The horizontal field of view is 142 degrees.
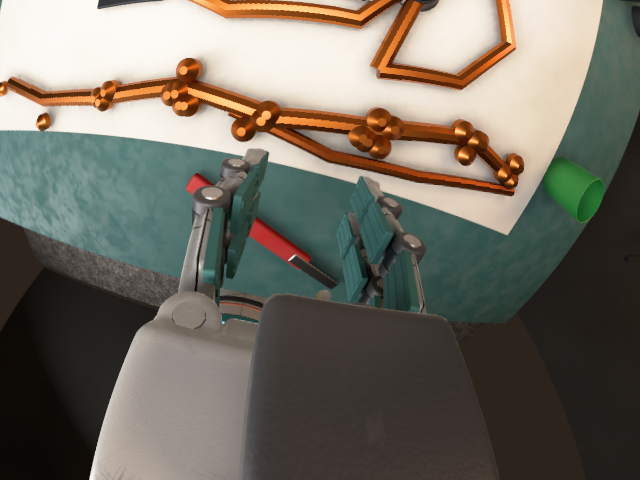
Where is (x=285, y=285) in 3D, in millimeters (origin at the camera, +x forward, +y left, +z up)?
(457, 62, -82)

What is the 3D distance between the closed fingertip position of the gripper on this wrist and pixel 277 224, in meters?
0.237

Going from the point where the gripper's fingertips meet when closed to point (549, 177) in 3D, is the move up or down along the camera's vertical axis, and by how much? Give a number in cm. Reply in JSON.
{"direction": "up", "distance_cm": 9.3}

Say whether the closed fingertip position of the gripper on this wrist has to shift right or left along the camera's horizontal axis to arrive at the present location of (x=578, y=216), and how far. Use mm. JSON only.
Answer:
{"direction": "right", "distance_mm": 463}

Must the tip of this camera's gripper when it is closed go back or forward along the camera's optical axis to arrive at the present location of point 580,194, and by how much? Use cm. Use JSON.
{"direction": "forward", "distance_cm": 10.0}

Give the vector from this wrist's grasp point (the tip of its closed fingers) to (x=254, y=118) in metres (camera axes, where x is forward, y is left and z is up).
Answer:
(0.107, 0.063, 0.117)

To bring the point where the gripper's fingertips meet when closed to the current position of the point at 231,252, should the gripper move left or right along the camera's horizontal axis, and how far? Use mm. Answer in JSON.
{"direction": "left", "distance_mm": 31}

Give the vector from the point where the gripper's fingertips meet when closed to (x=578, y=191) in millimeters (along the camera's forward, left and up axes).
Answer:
(104, -413, 59)

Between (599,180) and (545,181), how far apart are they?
0.362 feet

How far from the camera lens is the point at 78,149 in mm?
271

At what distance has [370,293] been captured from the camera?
0.394 feet

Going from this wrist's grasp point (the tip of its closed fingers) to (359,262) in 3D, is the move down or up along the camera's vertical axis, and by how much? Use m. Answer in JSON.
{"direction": "down", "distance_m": 0.029}

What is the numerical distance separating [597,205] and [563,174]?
0.097 metres

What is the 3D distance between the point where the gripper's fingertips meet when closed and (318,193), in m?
0.208

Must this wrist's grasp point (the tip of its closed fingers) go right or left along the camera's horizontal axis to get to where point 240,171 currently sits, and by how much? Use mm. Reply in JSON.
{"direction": "left", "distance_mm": 28}

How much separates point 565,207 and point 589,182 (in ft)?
0.228

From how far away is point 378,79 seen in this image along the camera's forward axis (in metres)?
0.255

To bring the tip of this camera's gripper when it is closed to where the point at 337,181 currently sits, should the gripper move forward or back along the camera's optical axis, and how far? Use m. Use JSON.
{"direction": "forward", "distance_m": 0.192}

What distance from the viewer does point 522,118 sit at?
0.885 feet

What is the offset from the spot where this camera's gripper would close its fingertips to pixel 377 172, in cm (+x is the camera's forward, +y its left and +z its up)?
(16.5, -8.2, 6.9)
